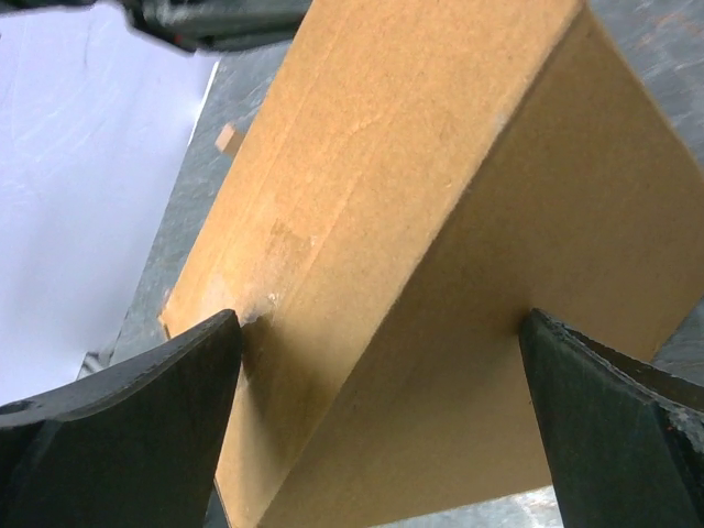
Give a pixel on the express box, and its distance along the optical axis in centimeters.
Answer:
(418, 165), 11.4 centimeters

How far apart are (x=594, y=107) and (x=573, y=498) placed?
91 mm

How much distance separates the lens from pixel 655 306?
195 mm

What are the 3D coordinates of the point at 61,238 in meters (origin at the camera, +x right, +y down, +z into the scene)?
(-0.414, -0.037, 0.708)

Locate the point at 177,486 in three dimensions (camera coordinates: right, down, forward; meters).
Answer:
(-0.037, 0.048, 0.105)

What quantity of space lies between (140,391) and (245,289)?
2.84 inches

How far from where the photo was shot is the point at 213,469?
0.126 m

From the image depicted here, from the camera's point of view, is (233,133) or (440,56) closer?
(440,56)

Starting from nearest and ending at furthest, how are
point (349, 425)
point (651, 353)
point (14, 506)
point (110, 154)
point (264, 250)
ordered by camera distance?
point (14, 506) < point (349, 425) < point (264, 250) < point (651, 353) < point (110, 154)

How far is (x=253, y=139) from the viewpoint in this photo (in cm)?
18.6

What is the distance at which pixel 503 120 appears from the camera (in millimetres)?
98

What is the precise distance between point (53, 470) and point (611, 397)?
0.301 ft

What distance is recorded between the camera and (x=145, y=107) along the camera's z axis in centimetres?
75.9

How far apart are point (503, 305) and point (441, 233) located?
0.038 m

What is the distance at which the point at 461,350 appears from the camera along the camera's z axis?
13.0 centimetres

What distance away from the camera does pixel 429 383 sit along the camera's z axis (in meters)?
0.130

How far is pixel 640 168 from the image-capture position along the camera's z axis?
130mm

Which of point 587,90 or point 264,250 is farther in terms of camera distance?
point 264,250
